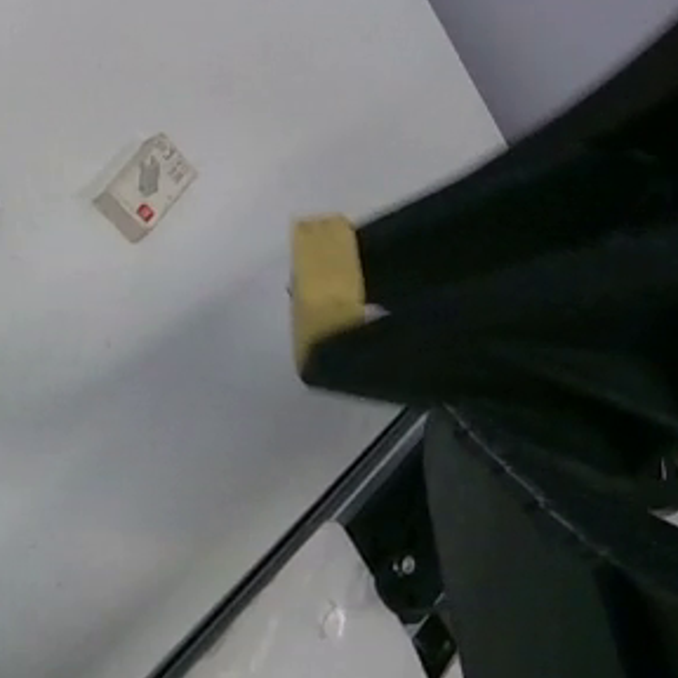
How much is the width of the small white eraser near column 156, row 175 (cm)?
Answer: around 3.0 centimetres
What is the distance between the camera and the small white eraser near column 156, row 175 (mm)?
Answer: around 475 millimetres
